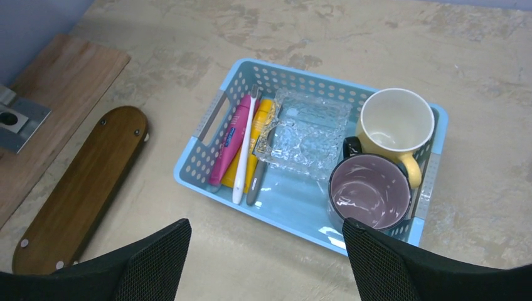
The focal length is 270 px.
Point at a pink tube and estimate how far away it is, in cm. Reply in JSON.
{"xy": [233, 138], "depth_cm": 40.7}
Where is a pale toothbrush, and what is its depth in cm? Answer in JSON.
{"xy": [244, 152], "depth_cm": 40.8}
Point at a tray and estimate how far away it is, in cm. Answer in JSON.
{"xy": [290, 205], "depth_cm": 39.3}
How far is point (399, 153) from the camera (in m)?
0.30
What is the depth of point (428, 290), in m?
0.07
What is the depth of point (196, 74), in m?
0.52
